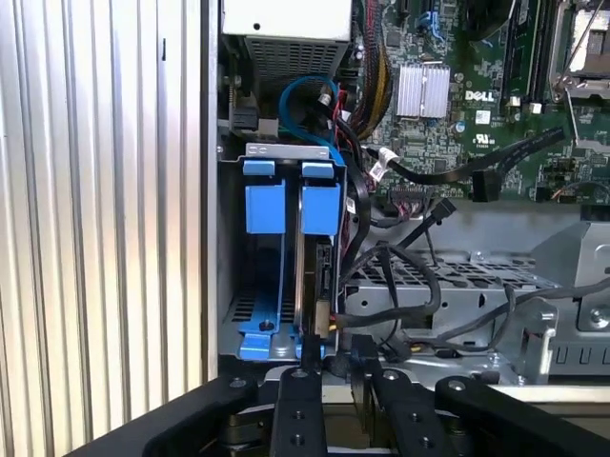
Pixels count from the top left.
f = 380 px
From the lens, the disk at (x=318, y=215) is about 20.5 cm away.
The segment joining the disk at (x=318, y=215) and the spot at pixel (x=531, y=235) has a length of 27.3 cm.
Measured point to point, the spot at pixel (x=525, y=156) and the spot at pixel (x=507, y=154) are 1.6 cm apart.
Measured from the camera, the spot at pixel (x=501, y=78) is 33.0 cm away.
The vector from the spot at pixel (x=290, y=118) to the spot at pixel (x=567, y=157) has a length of 26.9 cm.
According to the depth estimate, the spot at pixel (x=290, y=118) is 25.9 cm from the camera.
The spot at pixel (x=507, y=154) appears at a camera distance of 34.1 cm.
